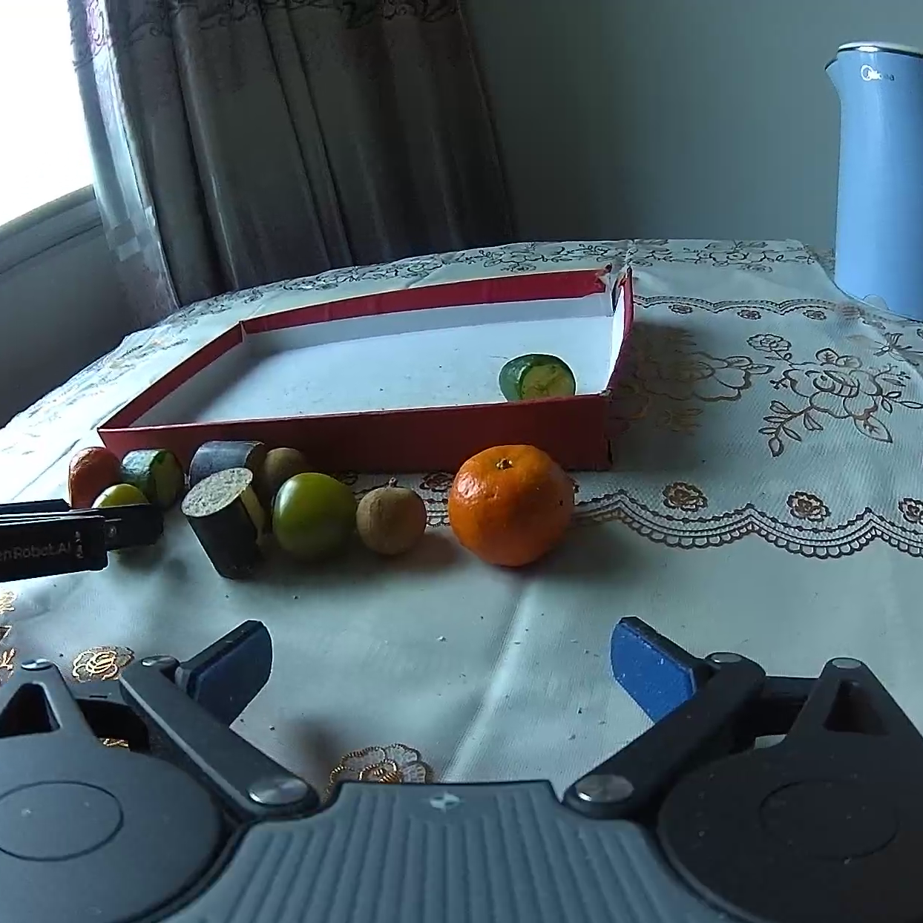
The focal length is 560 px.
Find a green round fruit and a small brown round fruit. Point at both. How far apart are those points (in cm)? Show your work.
Green round fruit: pixel (313, 504), depth ≈ 20.4 cm
Small brown round fruit: pixel (392, 513), depth ≈ 20.0 cm
Difference across the image ≈ 3.0 cm
Depth difference = 20.4 - 20.0 = 0.4 cm
Distance = √(difference across the image² + depth difference²) = √(3.0² + 0.4²) = 3.0 cm
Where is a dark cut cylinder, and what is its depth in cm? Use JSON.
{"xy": [222, 510], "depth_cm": 20.3}
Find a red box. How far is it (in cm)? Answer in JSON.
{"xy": [305, 380], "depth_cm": 37.4}
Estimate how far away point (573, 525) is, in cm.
20.2
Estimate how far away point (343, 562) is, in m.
0.211
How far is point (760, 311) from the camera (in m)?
0.342
